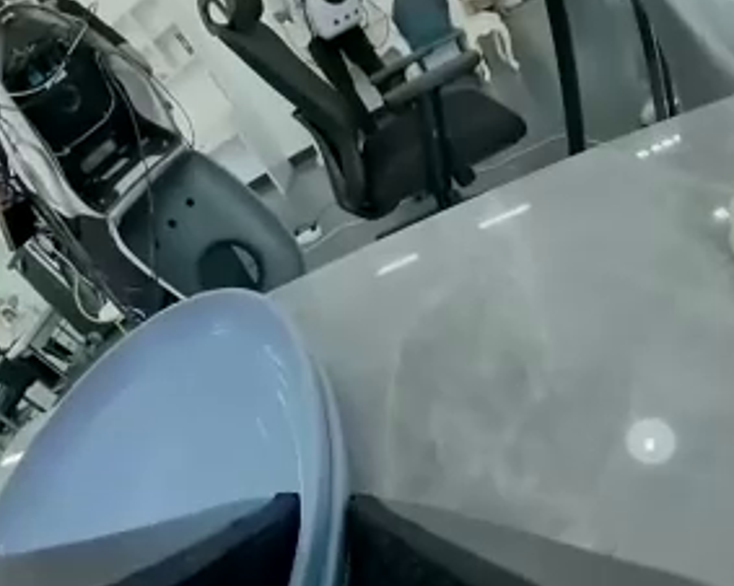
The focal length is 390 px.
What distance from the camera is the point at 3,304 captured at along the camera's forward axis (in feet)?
9.26

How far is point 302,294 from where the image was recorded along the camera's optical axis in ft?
0.83

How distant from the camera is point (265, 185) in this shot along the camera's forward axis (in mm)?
3338

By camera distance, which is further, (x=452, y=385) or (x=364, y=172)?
(x=364, y=172)

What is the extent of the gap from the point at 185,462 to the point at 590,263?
190 mm

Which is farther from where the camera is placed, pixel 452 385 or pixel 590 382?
pixel 452 385

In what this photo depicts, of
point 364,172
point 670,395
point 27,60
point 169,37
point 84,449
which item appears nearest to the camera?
point 670,395

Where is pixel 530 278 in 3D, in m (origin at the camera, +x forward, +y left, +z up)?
(0.163, -0.070, 0.006)

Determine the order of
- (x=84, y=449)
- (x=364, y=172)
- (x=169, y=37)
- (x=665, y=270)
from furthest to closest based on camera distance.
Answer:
(x=169, y=37), (x=364, y=172), (x=84, y=449), (x=665, y=270)

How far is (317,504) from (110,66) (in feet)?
3.23

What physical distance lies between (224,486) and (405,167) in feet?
3.26

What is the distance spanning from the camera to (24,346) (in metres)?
2.62

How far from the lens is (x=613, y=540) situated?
3.27 inches

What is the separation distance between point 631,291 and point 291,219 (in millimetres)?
2522

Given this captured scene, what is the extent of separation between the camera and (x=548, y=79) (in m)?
2.17

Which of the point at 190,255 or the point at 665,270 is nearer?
the point at 665,270

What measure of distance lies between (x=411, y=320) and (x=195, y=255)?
2.672 feet

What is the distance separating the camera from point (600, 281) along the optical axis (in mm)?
143

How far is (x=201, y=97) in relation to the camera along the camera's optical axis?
2.88 metres

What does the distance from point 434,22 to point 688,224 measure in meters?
3.10

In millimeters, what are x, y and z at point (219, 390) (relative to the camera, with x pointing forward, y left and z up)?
(159, 64, -42)

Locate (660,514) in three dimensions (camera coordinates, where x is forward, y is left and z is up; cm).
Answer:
(8.1, -7.7, -5.6)

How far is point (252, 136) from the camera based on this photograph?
2995 mm
